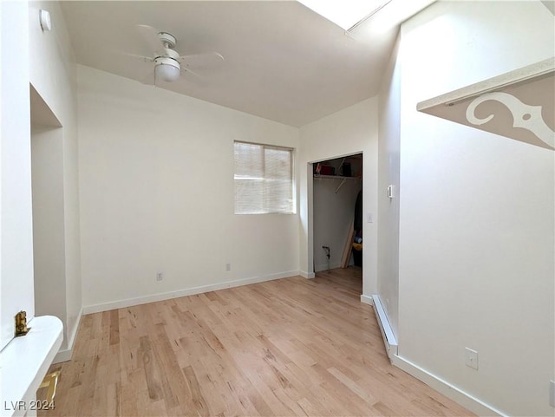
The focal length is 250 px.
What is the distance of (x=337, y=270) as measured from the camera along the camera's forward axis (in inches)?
199

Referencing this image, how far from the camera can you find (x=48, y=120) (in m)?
1.96

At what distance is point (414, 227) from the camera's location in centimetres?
189

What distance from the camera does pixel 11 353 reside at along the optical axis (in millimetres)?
707

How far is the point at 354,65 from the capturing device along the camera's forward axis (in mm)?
2625

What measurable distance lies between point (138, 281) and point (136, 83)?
2.63 m

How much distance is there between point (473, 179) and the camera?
5.07ft

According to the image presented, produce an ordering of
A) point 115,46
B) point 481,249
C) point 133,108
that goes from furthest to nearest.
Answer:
point 133,108
point 115,46
point 481,249

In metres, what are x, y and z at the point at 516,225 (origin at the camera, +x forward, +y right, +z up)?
(1.38, 1.33, -0.10)

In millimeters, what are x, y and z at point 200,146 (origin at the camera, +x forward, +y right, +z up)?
(3729, -1159, 943)

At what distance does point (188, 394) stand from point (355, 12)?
3103 millimetres

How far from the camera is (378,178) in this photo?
10.5 ft

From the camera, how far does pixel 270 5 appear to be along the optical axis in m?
1.93

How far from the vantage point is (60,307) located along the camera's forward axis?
2.12 meters

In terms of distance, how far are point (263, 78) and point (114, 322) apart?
334 cm

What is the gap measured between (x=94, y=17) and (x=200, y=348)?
313 centimetres

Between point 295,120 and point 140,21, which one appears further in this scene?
point 295,120

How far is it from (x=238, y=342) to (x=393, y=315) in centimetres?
150

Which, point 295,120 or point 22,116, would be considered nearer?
point 22,116

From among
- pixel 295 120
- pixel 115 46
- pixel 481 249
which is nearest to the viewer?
pixel 481 249

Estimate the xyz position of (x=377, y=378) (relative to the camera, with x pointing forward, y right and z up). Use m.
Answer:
(1.87, 0.76, -1.28)

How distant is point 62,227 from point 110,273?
123cm

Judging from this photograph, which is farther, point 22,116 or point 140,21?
point 140,21
